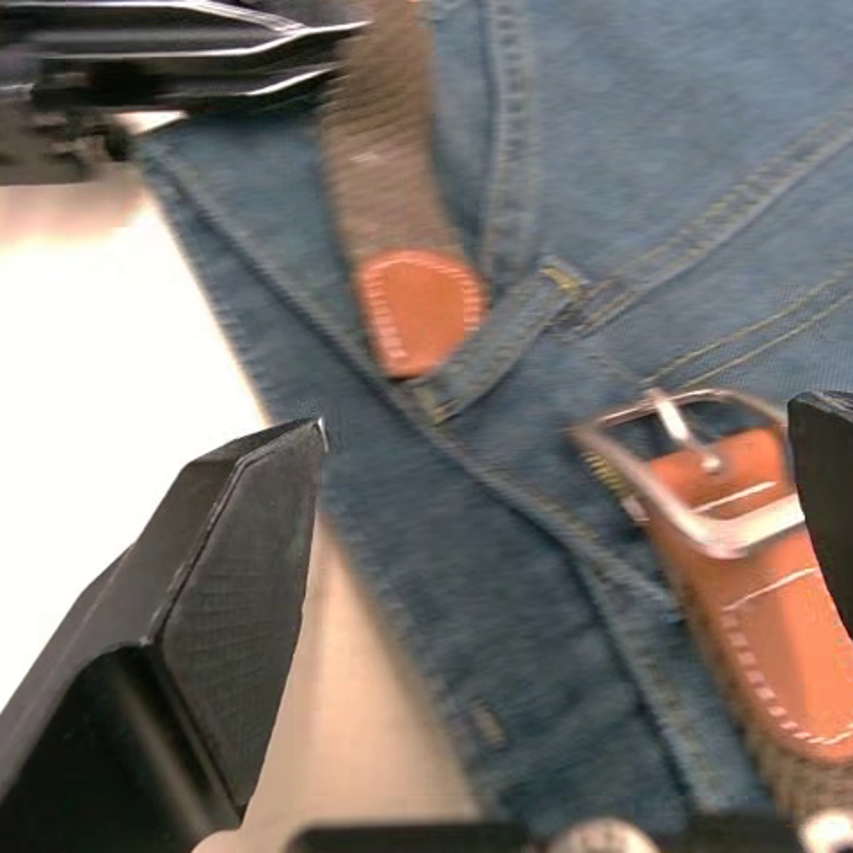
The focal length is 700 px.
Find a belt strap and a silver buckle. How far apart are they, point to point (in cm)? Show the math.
Belt strap: at (420, 288), depth ≈ 16.1 cm
Silver buckle: at (720, 537), depth ≈ 11.8 cm
Difference in the image plane ≈ 7.6 cm
Depth difference = 16.1 - 11.8 = 4.3 cm
Total distance = √(difference in the image plane² + depth difference²) = √(7.6² + 4.3²) = 8.7 cm
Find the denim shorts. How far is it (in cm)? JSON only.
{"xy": [775, 199], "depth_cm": 18.4}
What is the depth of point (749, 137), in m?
0.197
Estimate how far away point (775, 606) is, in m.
0.113
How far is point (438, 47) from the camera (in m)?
0.212
